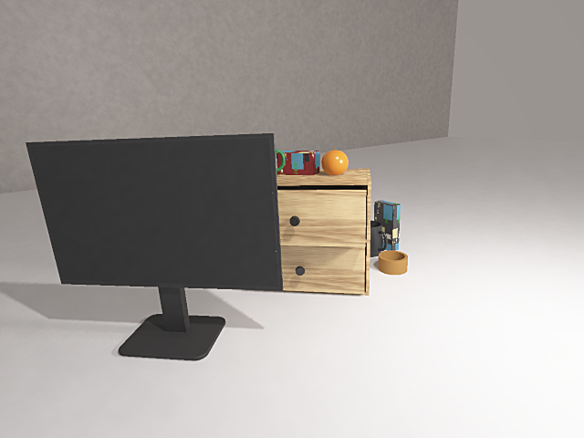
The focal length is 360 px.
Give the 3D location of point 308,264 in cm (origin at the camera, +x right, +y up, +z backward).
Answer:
(4.9, -13.0, -104.6)

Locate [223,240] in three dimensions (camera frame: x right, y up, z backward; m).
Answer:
(-0.152, -0.047, -0.800)

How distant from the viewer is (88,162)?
0.793 meters

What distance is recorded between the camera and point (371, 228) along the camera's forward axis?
1288 mm

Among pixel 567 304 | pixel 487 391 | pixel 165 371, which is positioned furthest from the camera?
pixel 567 304

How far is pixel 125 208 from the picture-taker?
81.3 centimetres

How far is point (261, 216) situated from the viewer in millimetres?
770

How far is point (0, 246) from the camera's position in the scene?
1620 millimetres

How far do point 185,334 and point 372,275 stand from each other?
607mm

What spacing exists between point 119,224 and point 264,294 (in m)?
0.459

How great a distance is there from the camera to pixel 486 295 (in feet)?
3.367

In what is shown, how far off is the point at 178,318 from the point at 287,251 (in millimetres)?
344

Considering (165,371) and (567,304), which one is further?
(567,304)

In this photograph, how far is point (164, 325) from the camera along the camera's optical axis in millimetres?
904

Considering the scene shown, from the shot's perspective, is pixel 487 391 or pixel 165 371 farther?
pixel 165 371

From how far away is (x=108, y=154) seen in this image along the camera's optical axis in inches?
30.73

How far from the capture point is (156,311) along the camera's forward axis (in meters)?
1.022

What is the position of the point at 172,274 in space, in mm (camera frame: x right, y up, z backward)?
(-278, -129, -845)

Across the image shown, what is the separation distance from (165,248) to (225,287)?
0.538 feet

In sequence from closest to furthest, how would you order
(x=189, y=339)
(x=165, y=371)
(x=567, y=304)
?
(x=165, y=371) → (x=189, y=339) → (x=567, y=304)

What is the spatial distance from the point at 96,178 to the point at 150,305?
0.428 m

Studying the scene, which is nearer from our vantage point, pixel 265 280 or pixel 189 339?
pixel 265 280

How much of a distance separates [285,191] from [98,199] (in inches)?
17.28
